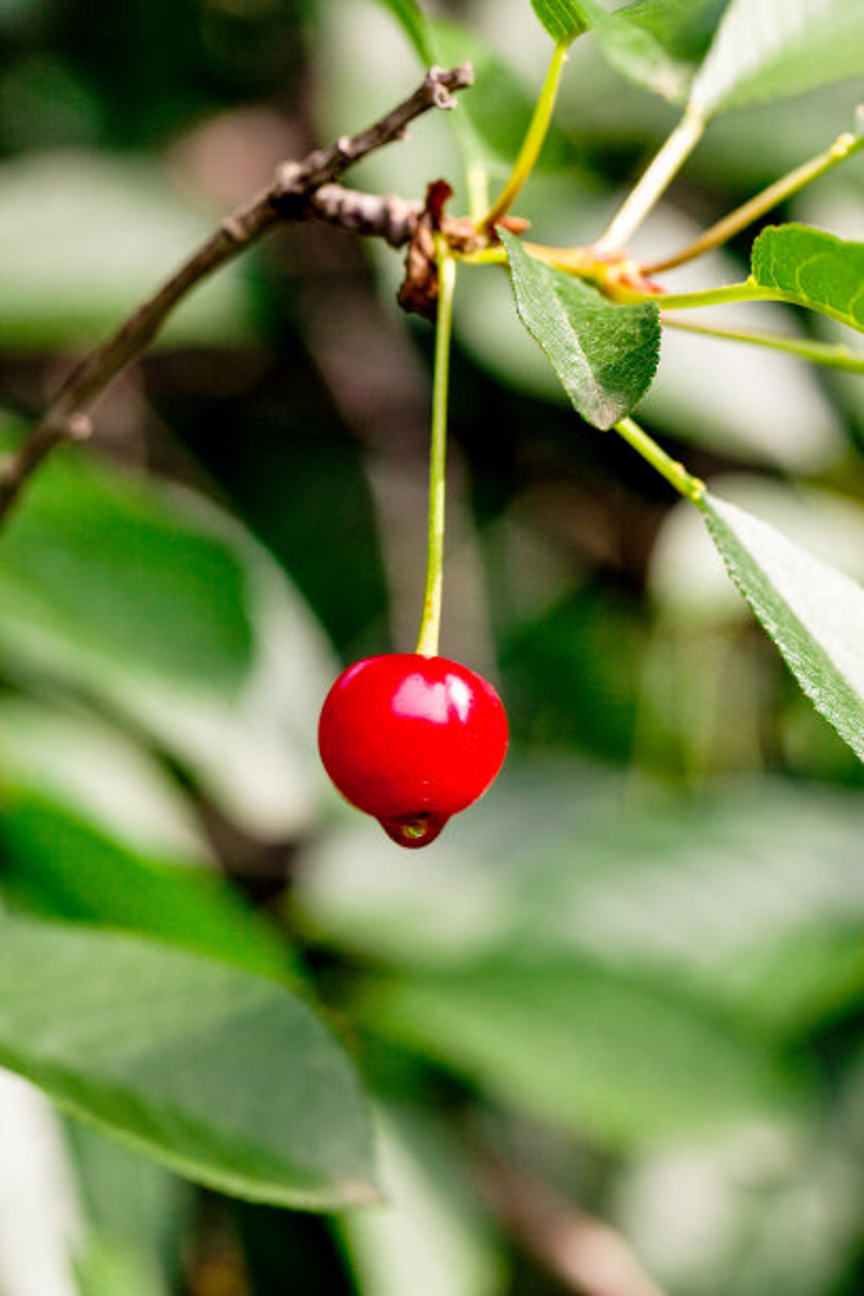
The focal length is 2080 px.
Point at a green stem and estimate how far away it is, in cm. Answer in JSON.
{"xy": [439, 458], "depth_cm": 19.7}
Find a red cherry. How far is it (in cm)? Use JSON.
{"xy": [411, 742], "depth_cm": 19.3}
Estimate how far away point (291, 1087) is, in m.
0.225
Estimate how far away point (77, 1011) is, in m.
0.226
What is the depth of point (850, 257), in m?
0.179
